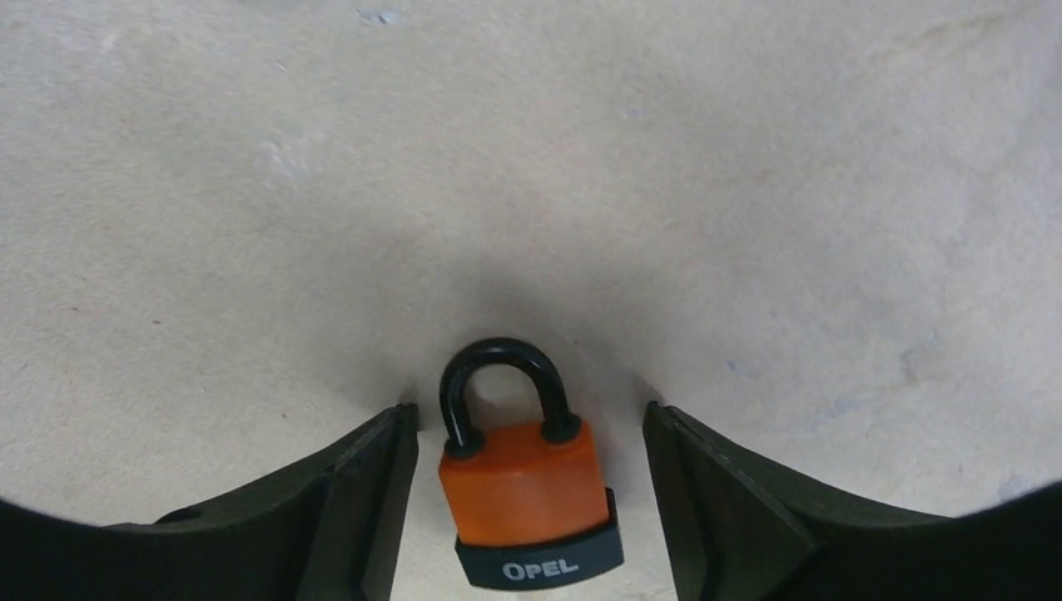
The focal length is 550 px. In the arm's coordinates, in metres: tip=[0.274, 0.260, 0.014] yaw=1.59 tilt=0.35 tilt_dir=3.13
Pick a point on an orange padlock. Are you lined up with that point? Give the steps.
Orange padlock: at (532, 503)
Where the gripper would land: (534, 404)
Gap right in the picture ≈ -0.001 m
Gap up in the picture ≈ -0.014 m
Picture right, in the arm's axes = (cos(yaw), sin(yaw)) = (cos(1.59), sin(1.59)) = (-0.019, 1.000)
Picture up, in the arm's axes = (-sin(yaw), cos(yaw)) = (-1.000, -0.019)
Move = gap right * picture right + gap up * picture up = -0.001 * (-0.019, 1.000) + (-0.014) * (-1.000, -0.019) = (0.014, -0.001) m
Goal = tip + move = (0.274, 0.260) + (0.014, -0.001) = (0.288, 0.259) m
Length of the move = sqrt(0.014^2 + (-0.001)^2) = 0.014 m
Lined up (within 0.02 m)? 0.014 < 0.02, so yes
